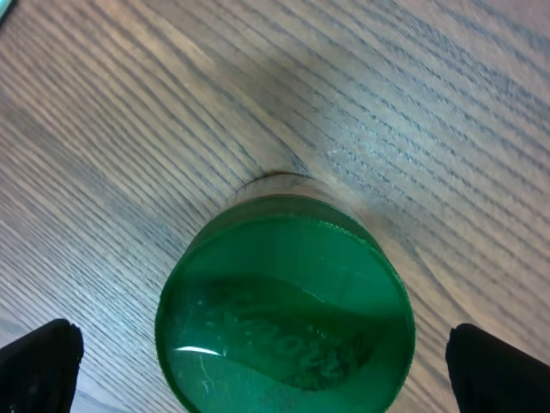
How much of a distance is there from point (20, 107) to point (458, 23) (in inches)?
7.75

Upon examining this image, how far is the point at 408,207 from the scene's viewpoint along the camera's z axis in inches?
6.65

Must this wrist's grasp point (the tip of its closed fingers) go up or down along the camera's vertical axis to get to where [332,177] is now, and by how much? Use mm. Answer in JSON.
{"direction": "up", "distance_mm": 48}

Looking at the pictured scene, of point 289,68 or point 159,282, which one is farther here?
point 159,282

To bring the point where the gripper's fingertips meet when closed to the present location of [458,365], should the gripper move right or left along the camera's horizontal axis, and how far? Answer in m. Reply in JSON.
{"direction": "right", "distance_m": 0.046}

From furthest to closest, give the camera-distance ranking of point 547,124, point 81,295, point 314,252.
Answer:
point 81,295 > point 547,124 > point 314,252

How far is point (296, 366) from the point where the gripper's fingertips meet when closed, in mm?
11

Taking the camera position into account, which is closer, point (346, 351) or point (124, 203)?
point (346, 351)

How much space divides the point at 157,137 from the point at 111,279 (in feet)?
0.241

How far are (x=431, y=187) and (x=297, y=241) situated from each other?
0.108 metres

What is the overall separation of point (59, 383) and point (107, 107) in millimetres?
120

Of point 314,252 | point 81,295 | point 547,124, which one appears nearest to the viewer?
point 314,252

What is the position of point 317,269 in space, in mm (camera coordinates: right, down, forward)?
(10, 14, 83)

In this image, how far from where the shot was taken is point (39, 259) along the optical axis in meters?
0.181

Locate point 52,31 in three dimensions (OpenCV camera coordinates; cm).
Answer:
(-9.8, -7.7, 16.1)

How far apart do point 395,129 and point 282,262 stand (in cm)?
10.6

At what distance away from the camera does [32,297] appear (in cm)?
18.5

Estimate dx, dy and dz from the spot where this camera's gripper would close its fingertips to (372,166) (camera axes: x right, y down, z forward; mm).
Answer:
(45, -52, 71)

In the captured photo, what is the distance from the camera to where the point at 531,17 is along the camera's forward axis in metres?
0.153

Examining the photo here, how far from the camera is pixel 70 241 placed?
7.03 inches

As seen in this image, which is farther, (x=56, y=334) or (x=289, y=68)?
(x=289, y=68)

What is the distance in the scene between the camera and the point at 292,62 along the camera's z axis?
16.0cm

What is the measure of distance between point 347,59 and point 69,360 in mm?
147

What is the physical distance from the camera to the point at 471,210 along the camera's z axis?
0.168 meters

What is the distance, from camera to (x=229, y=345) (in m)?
0.085

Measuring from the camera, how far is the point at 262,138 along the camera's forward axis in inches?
6.54

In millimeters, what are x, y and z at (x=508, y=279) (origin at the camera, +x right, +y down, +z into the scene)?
(109, 34, 173)
